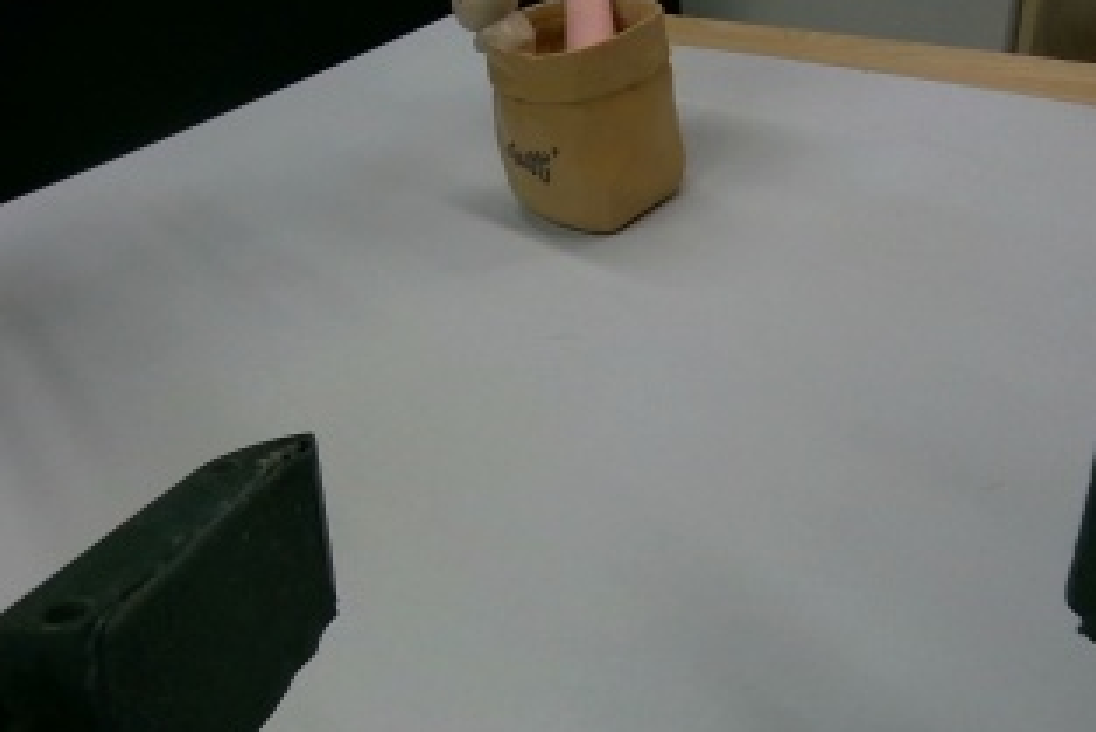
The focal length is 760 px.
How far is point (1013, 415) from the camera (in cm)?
21.2
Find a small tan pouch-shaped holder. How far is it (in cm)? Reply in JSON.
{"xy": [583, 110], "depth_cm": 29.2}
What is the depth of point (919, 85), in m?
0.38
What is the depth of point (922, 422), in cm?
21.7
